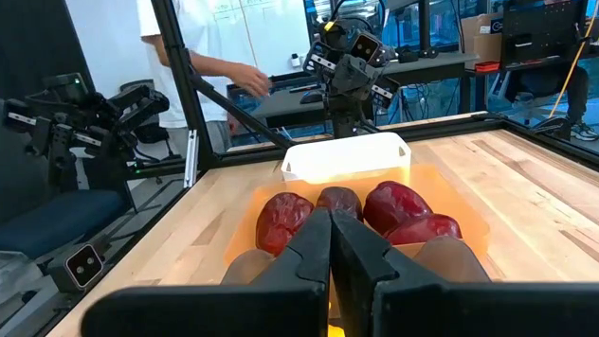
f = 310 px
viewer distance to point (447, 140): 0.69 metres
more distant: point (148, 173) or point (449, 94): Point (449, 94)
point (100, 190) range from camera: 1.75 metres
farther of point (374, 240) and point (466, 86): Point (466, 86)
camera range to point (136, 63): 2.95 metres
distance from point (100, 190) to point (466, 86): 2.73 metres
